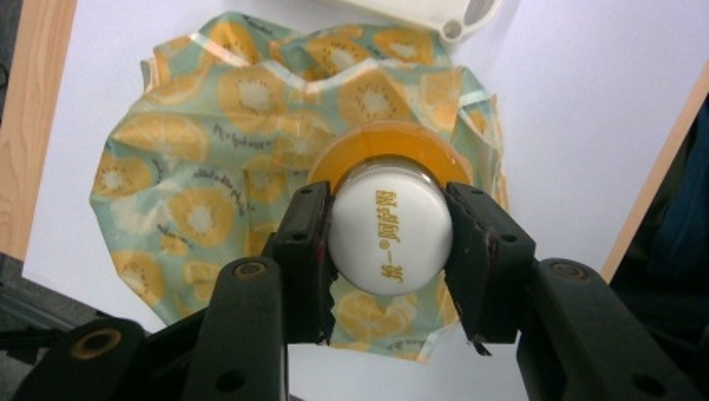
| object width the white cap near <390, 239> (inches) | 1.2 |
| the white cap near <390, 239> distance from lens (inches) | 3.6 |
